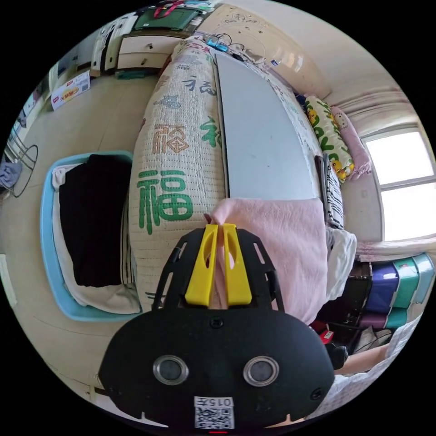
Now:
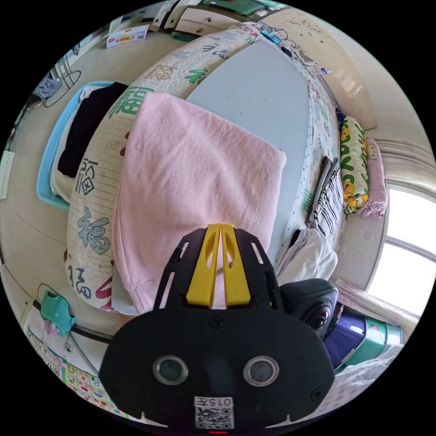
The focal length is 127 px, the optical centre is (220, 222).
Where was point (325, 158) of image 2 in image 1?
[317, 157]
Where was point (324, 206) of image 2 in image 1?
[332, 201]
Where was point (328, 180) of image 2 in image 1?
[326, 176]
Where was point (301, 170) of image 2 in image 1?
[311, 185]
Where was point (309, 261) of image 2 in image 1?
[340, 253]
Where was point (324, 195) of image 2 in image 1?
[328, 192]
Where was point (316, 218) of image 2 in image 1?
[331, 216]
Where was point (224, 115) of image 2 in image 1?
[262, 178]
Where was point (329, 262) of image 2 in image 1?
[351, 244]
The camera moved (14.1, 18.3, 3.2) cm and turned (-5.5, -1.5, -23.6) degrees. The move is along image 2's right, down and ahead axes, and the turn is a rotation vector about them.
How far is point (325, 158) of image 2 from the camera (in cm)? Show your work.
Same point in image 1: (317, 157)
Lens distortion: too large to triangulate
Depth by eye ~ 51.4 cm
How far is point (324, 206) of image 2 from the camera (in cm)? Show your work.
Same point in image 1: (332, 201)
Lens distortion: too large to triangulate
Depth by eye ~ 52.2 cm
